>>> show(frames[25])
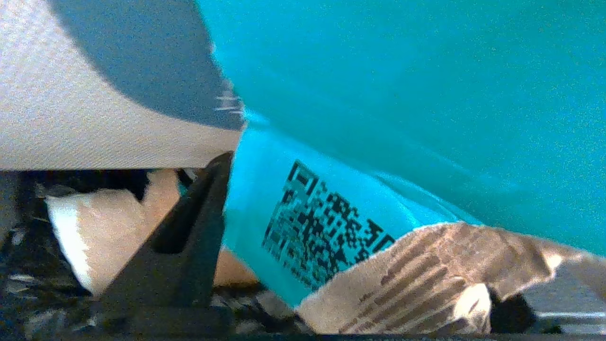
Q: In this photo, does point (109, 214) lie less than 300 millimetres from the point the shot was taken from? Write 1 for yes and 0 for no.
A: 1
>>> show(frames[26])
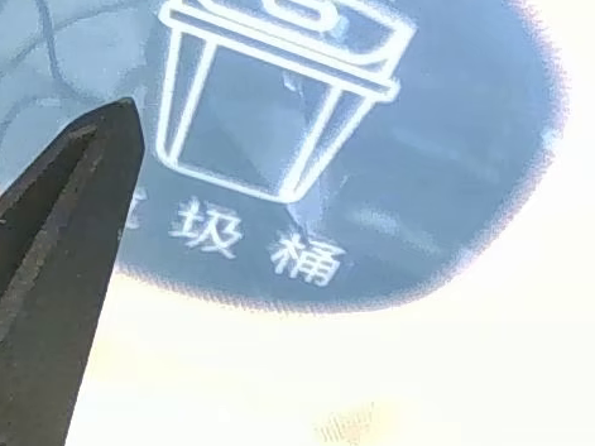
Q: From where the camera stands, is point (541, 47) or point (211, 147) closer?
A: Should be point (541, 47).
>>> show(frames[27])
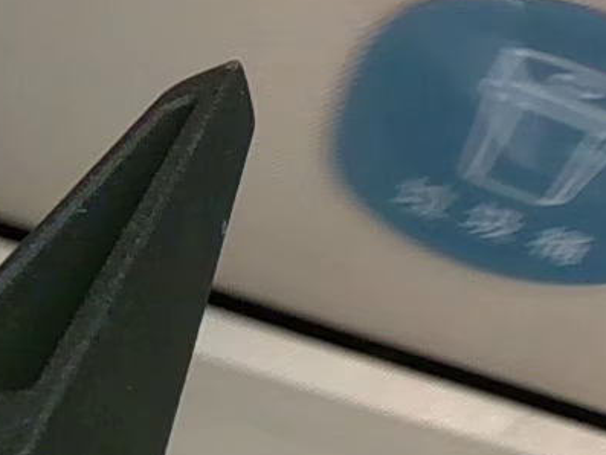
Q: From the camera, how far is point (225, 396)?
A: Point (225, 396) sits about 293 millimetres away.
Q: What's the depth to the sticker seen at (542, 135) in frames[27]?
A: It's roughly 217 millimetres from the lens.
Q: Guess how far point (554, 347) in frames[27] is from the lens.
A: The depth is 272 millimetres.
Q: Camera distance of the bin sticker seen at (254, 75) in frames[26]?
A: Roughly 128 millimetres.
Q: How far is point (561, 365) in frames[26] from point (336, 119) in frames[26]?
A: Somewhere around 86 millimetres.
